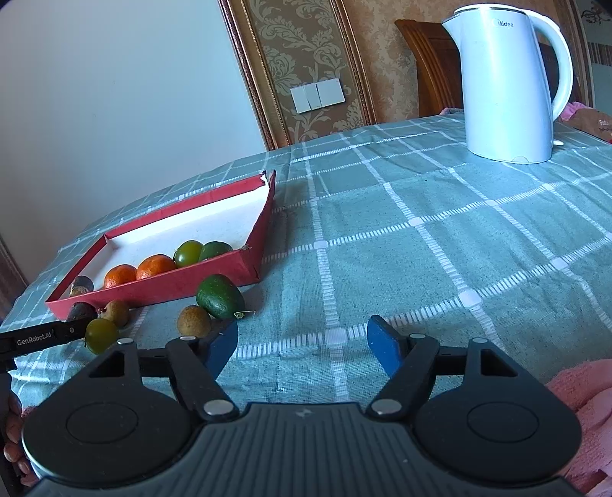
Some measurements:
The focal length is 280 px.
The z-distance from the camera to the checked green tablecloth @ x=420, y=237 is 229 millimetres.
From the lens, the tray @ x=164, y=290 is about 240 millimetres away.
The camera sees the avocado @ x=220, y=296 at a depth of 197 millimetres.
The depth of the white kettle @ x=508, y=84 is 252 millimetres.
The spot at x=401, y=255 is at a depth of 217 millimetres.
From the viewpoint of this photo, the spot at x=220, y=119 is 841 millimetres away.
From the viewpoint of this photo, the spot at x=303, y=337 is 176 millimetres away.
In the comparison between the spot at x=521, y=292 and the spot at x=474, y=198, the closer to the camera is the spot at x=521, y=292.
